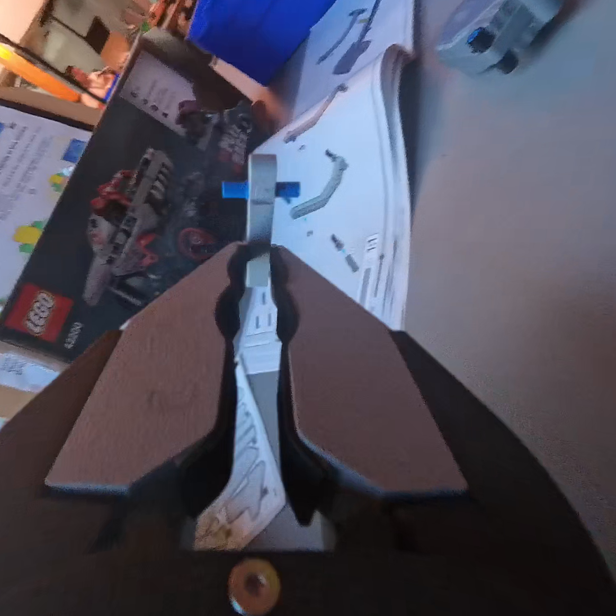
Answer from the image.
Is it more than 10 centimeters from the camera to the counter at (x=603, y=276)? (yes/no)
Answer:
yes
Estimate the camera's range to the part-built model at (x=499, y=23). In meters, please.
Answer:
I'd estimate 0.185 meters.
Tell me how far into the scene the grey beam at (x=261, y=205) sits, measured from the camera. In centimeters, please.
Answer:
Estimated at 12.8 centimeters.
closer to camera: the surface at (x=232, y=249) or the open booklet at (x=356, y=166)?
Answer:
The nearer one is the surface at (x=232, y=249).
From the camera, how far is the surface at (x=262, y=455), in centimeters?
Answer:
Around 23.1 centimeters.
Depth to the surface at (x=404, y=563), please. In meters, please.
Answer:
Approximately 0.055 meters.
